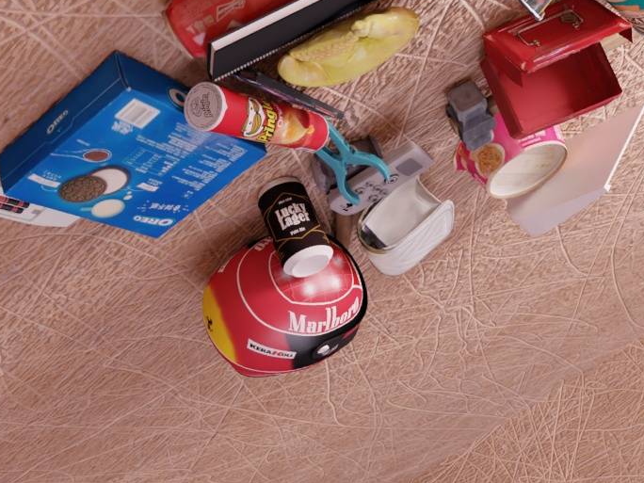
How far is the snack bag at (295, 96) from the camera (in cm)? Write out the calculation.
Edges: (237, 71), (340, 119)
Real span parallel to the image plane ≈ 13.0 cm
Span in pixels = √((340 − 237)² + (119 − 71)²) = 114 px
Focal length ≈ 860 px
Distance from the camera = focal length × real span ÷ span in pixels = 860 × 13.0 ÷ 114 = 98.1 cm
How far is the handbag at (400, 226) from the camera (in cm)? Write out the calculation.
Edges: (373, 265), (451, 201)
Real span parallel to the image plane ≈ 15.4 cm
Span in pixels = √((451 − 373)² + (265 − 201)²) = 101 px
Distance from the camera = focal length × real span ÷ span in pixels = 860 × 15.4 ÷ 101 = 131.1 cm
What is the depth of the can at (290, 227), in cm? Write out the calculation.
Edges: (275, 180), (314, 274)
Real span parallel to the image plane ≈ 14.1 cm
Span in pixels = √((314 − 275)² + (274 − 180)²) = 102 px
Distance from the camera = focal length × real span ÷ span in pixels = 860 × 14.1 ÷ 102 = 118.9 cm
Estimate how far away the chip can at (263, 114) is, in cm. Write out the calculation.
Edges: (184, 103), (329, 133)
Real span parallel to the image plane ≈ 17.1 cm
Span in pixels = √((329 − 184)² + (133 − 103)²) = 148 px
Distance from the camera = focal length × real span ÷ span in pixels = 860 × 17.1 ÷ 148 = 99.4 cm
